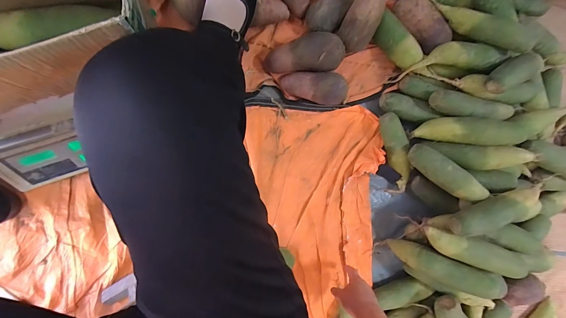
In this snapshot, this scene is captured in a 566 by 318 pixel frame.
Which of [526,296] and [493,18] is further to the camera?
[526,296]

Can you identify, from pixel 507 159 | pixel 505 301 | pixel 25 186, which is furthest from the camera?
pixel 505 301

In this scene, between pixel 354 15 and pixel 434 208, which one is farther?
pixel 434 208

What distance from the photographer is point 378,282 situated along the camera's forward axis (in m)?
0.692

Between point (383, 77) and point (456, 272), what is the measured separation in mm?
452

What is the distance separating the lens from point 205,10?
0.500 meters

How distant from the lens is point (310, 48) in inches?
22.06

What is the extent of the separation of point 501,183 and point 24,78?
803 millimetres

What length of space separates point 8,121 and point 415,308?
0.890 metres

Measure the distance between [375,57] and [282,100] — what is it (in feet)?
0.811

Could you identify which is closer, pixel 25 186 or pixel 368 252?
pixel 25 186

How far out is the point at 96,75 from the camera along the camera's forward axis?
0.620 feet

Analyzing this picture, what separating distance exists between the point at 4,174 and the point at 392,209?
79.6cm

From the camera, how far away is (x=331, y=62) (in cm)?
58.5

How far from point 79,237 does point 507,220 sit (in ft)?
2.819

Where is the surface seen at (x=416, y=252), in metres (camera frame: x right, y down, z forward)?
(0.291, 0.203, 0.611)

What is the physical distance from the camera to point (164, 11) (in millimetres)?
592

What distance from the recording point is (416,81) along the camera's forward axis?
63.0 cm

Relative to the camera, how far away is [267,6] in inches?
22.33

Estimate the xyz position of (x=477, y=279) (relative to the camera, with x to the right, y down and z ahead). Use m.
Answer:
(0.394, 0.245, 0.569)

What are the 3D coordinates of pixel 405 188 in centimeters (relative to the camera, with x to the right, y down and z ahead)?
(28.7, 6.8, 65.8)

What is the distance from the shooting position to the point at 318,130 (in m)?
0.653

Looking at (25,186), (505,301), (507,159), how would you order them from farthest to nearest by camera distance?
(505,301)
(507,159)
(25,186)
